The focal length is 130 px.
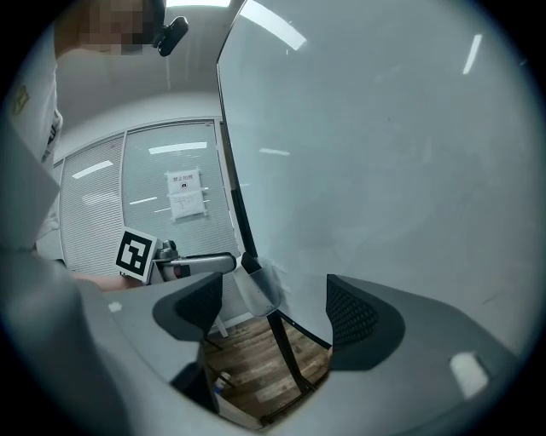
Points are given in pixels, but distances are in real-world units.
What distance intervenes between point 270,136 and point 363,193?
0.14 m

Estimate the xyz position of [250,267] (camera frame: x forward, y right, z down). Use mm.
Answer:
(216, -41, 93)

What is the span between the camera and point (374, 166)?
0.08 meters

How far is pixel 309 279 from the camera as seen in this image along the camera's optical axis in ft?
0.53

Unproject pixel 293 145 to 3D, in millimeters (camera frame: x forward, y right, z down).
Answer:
(136, 22, -80)

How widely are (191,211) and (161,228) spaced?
1.069ft

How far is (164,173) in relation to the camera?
100.5 centimetres

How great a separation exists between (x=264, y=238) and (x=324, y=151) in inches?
7.07

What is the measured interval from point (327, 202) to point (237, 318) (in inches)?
61.84

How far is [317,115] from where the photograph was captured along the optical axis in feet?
0.33

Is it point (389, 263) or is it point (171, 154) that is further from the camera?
point (171, 154)

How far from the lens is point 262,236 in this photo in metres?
0.25

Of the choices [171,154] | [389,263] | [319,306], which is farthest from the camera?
[171,154]

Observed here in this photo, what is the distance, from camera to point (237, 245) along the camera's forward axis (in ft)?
4.15

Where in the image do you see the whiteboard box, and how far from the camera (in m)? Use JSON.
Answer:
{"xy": [258, 292], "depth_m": 0.208}

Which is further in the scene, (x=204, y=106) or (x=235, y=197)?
(x=204, y=106)

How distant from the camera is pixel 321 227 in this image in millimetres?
131

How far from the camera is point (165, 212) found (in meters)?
0.99
